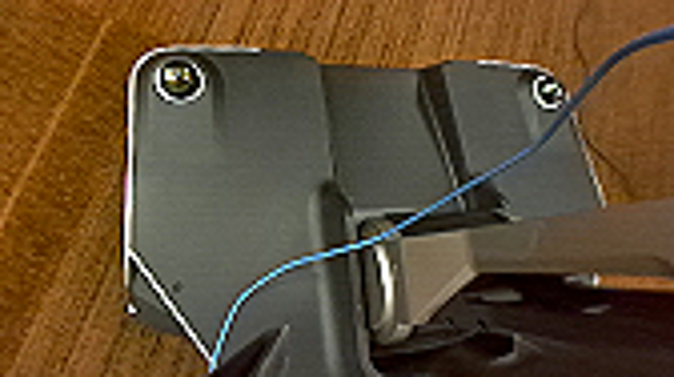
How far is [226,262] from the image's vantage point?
1.229 ft

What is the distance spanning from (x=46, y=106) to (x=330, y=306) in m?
0.63

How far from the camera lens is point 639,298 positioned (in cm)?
22.2

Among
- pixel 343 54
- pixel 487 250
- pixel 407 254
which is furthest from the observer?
pixel 343 54

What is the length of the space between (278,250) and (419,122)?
0.29m

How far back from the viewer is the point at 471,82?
544mm

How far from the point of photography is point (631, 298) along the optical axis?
227mm

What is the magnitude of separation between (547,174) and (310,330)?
421 millimetres

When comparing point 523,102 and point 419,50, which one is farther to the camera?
point 419,50

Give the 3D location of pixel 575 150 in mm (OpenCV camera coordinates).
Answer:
(375, -60, 572)

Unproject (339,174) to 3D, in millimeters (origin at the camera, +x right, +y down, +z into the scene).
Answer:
(3, -18, 461)

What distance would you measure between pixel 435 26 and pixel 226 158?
2.323ft

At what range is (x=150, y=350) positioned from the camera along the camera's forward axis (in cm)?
61.4

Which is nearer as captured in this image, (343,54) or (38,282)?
(38,282)

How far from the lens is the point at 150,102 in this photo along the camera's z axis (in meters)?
0.40

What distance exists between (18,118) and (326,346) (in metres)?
0.66

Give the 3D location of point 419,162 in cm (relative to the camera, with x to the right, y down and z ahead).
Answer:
(11.6, -3.7, 51.3)

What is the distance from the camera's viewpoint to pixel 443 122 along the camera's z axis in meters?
0.54

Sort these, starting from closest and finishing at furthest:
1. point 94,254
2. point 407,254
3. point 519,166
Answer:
point 407,254 < point 519,166 < point 94,254

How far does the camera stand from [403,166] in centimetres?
50.2

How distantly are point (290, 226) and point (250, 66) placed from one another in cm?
20.4

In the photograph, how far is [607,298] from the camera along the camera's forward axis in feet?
0.77

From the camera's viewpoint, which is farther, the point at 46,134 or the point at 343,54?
the point at 343,54
